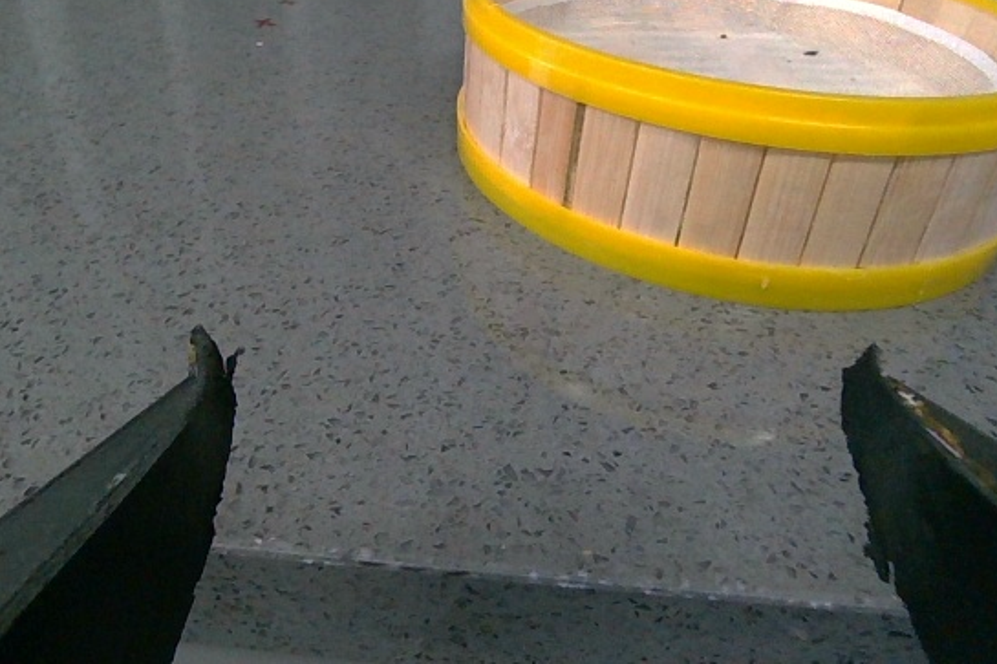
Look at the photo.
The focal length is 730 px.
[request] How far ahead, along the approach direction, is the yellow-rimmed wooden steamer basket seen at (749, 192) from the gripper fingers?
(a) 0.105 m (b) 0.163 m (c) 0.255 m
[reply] (a)
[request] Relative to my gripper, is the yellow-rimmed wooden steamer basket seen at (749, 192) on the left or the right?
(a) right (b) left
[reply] (a)
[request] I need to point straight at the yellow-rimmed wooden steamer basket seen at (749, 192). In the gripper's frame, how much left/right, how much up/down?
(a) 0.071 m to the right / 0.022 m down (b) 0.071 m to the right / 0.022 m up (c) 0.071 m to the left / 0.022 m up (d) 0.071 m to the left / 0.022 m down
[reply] (a)
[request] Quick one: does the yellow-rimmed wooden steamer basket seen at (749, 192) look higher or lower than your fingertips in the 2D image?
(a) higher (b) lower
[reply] (a)
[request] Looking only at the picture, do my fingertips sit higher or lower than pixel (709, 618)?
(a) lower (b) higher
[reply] (b)
